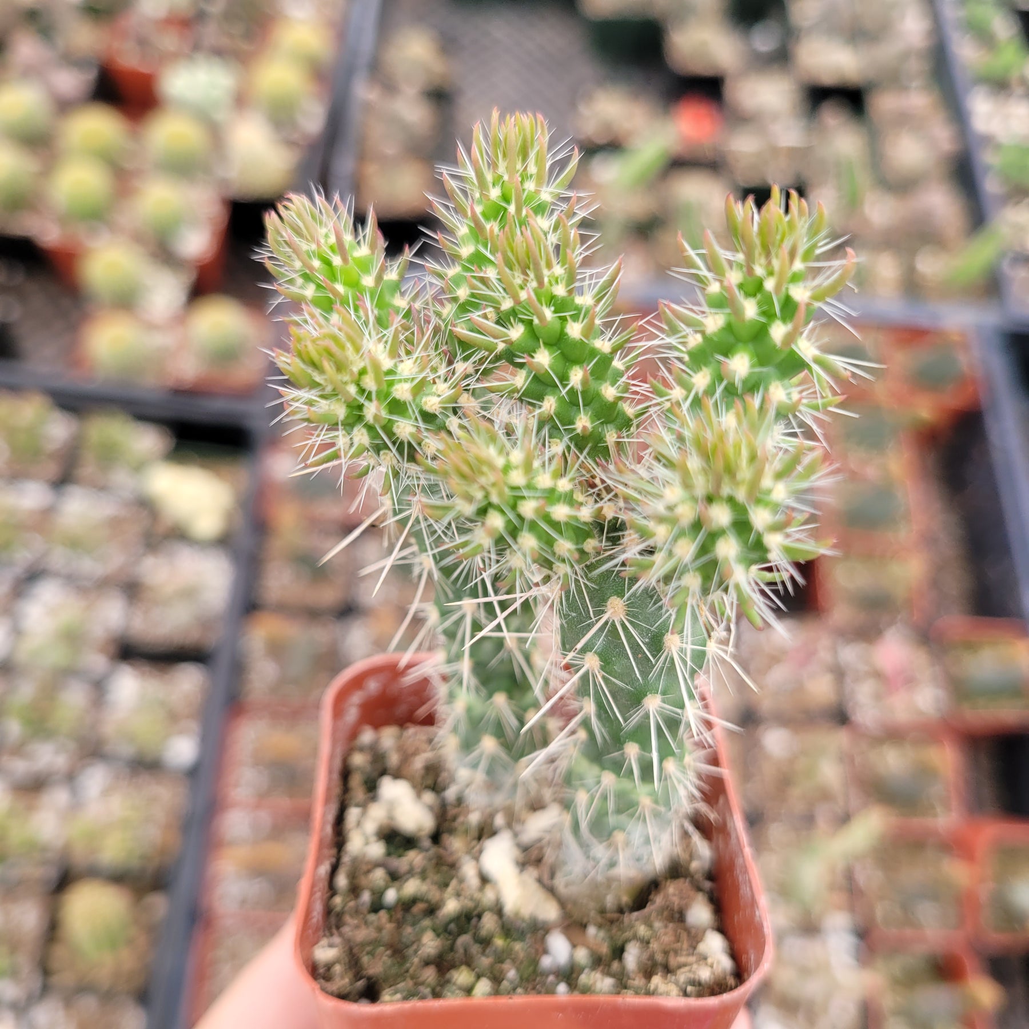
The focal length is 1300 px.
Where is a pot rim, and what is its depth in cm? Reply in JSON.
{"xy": [524, 998], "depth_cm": 16.0}
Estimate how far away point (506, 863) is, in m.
0.184
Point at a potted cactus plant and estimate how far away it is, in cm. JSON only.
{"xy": [551, 596], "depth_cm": 14.7}
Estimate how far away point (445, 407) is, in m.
0.151
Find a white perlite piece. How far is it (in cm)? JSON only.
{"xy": [515, 882], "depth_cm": 18.2}
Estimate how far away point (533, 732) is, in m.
0.182
